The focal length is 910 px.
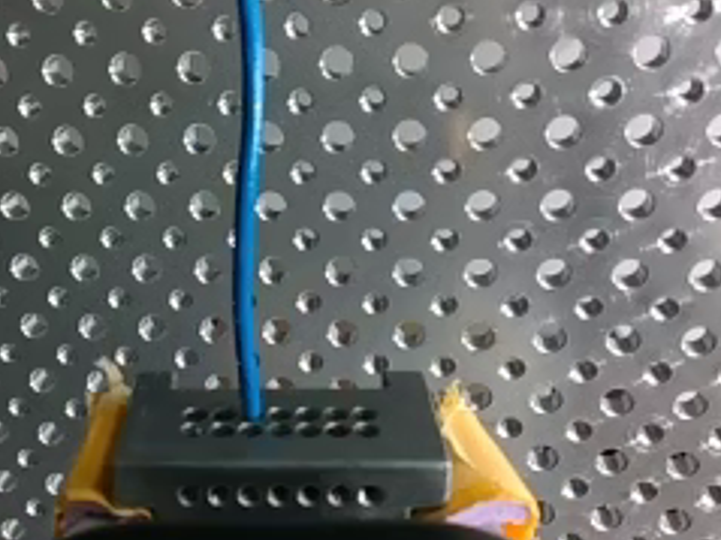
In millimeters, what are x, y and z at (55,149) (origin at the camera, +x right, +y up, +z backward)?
(-90, 36, -262)

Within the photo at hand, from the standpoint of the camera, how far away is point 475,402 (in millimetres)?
283

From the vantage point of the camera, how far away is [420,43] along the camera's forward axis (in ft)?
0.804

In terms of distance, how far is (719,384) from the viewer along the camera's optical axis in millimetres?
272

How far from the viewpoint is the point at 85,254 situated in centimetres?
27.4

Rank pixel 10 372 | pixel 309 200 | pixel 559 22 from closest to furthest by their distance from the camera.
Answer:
pixel 559 22 → pixel 309 200 → pixel 10 372

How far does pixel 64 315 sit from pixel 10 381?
0.033 m

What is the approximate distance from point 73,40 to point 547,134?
133 mm

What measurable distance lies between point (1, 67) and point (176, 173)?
59 mm

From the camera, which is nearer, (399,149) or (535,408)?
(399,149)

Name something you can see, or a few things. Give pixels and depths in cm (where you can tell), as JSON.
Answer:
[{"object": "blue cable", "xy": [245, 164]}, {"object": "perforated table", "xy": [598, 212], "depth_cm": 25.7}]

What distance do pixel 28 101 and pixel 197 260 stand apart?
68 millimetres

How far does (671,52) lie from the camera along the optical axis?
242 millimetres

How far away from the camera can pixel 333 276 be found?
271 millimetres

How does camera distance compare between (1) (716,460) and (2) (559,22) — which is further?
(1) (716,460)

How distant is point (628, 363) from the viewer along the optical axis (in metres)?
0.272

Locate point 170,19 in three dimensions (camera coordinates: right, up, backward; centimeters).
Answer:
(-5.2, 6.9, -24.7)

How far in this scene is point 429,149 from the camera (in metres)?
0.255
